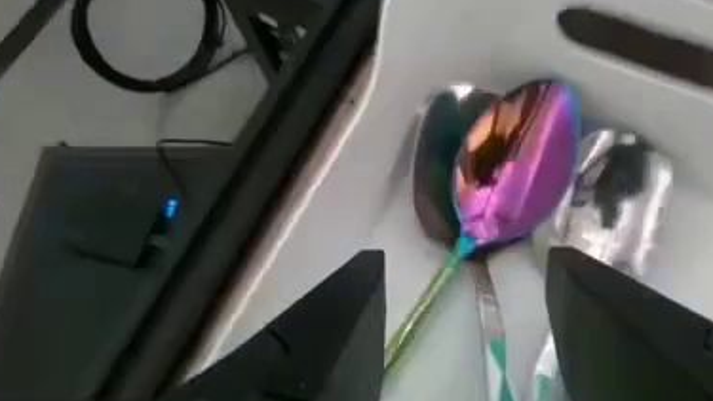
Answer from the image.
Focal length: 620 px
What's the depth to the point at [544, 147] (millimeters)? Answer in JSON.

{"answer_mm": 185}

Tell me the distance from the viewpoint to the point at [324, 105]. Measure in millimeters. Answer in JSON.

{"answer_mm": 227}

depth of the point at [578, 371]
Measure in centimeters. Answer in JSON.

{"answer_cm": 9.0}

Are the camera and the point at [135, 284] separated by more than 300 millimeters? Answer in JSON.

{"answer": true}

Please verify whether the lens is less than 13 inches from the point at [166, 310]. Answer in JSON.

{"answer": true}

